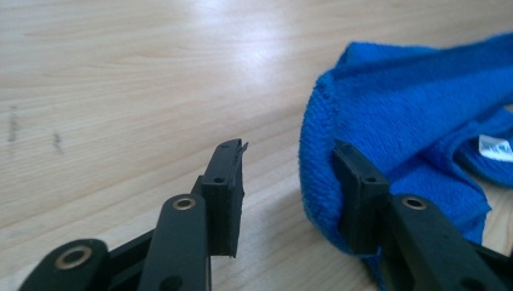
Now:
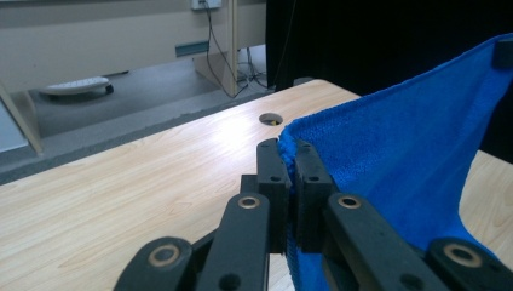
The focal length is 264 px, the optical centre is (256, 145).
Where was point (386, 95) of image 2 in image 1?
moved
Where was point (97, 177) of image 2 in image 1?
out of view
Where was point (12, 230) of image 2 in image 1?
out of view
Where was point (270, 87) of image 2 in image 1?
out of view
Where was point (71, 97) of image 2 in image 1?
out of view
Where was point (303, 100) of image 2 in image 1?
out of view
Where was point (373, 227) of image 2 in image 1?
on the gripper
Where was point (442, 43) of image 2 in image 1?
out of view
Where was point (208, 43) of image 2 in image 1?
out of view
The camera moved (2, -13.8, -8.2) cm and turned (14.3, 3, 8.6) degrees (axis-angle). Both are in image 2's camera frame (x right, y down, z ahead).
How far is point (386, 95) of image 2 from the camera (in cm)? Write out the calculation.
In image 1: it moved, so can't triangulate
Estimated depth ≈ 17.9 cm
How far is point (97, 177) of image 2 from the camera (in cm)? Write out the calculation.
In image 1: out of view, so can't triangulate
Estimated depth ≈ 39.1 cm
